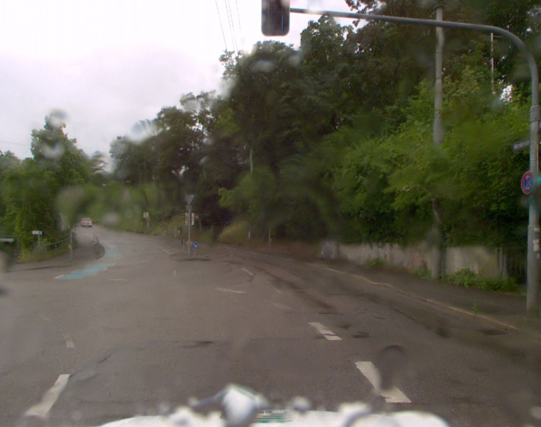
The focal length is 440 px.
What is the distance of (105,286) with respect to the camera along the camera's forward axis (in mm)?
15104

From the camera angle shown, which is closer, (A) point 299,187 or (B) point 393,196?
(B) point 393,196

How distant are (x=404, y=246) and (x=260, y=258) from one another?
43.4ft

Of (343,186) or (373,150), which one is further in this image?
(343,186)

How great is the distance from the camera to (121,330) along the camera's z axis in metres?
7.62

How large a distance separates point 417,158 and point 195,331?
39.2 feet

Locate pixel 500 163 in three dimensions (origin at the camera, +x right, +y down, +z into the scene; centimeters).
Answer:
(583, -123, 1154)

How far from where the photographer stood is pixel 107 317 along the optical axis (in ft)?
29.4

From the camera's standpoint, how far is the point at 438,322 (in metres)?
8.53

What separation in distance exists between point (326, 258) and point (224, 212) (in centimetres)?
2821

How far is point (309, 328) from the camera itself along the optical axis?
25.4 ft

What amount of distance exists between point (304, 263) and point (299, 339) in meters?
18.2

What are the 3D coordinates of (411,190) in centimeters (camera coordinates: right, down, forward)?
(529, -83, 1696)

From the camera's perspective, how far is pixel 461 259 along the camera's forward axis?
14376 millimetres

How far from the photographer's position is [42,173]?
35811 millimetres

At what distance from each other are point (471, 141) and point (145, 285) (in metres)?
11.5

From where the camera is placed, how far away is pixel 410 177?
17.4 metres

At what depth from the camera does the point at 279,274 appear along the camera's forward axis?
18551mm

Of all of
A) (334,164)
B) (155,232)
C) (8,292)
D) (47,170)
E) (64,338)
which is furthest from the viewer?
(155,232)

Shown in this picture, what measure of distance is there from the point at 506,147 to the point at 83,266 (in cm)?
2242

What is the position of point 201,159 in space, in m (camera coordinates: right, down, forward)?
(-9.35, -6.93, 58.25)

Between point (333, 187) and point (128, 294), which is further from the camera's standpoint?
point (333, 187)

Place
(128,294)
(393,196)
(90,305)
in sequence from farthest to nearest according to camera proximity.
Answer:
(393,196)
(128,294)
(90,305)
